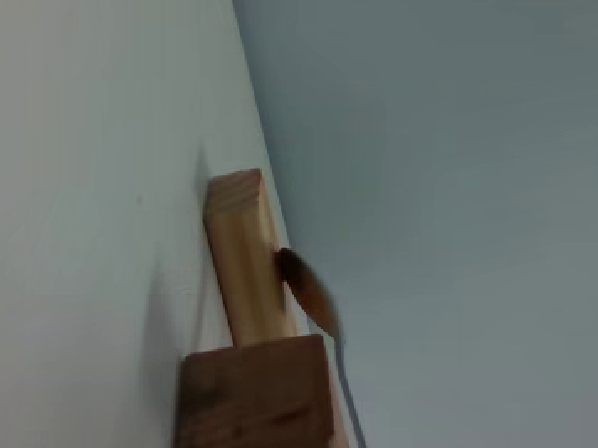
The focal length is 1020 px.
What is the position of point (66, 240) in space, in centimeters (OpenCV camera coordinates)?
(-3.3, 0.2, 14.3)

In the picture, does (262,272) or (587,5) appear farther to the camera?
(587,5)

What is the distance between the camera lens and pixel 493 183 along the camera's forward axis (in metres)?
0.516

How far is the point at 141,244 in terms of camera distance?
190 millimetres

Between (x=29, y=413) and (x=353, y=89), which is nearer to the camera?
(x=29, y=413)

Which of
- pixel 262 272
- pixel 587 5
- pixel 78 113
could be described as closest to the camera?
pixel 78 113

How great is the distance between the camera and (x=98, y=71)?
0.181m

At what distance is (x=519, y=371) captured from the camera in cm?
57.5

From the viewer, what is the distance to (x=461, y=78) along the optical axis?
48.8 centimetres

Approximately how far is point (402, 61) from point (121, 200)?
1.058 ft

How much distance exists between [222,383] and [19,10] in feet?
0.282

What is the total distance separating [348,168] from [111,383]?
0.366 metres

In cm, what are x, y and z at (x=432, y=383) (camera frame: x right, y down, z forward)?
(7.3, 8.8, 57.9)

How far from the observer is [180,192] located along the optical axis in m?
0.240

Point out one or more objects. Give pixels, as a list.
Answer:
- spoon (350,403)

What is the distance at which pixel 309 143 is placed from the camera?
1.657ft

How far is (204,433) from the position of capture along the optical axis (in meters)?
0.186

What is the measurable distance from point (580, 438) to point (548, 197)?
0.520 feet
